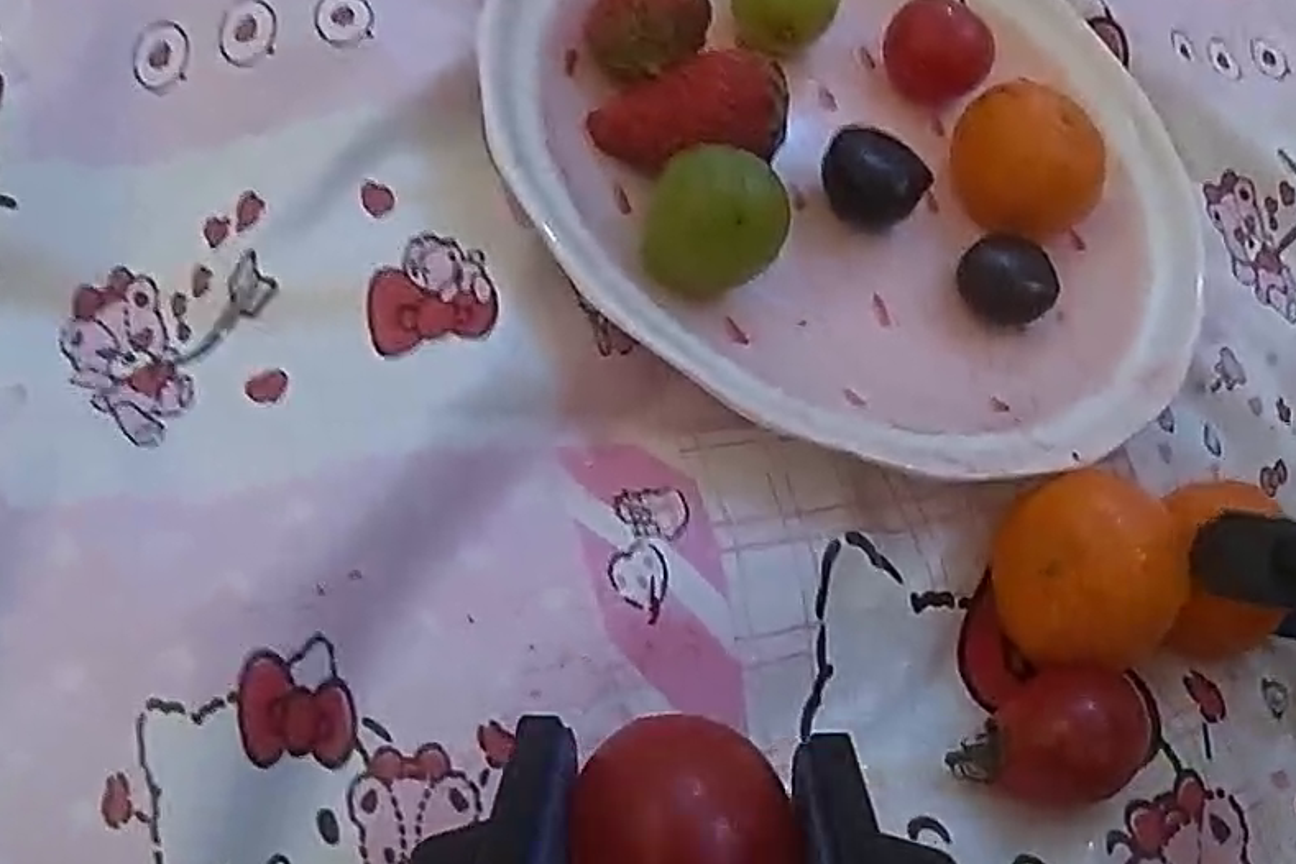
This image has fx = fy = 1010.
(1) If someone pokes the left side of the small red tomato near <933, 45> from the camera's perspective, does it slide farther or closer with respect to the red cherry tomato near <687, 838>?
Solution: farther
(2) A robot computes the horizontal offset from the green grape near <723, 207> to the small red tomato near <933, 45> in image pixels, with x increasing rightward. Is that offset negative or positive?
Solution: positive
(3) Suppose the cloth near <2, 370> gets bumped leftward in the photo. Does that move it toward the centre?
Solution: no
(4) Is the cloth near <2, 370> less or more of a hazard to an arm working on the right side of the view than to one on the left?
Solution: less
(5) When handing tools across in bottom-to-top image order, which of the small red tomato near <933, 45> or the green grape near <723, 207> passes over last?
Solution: the small red tomato
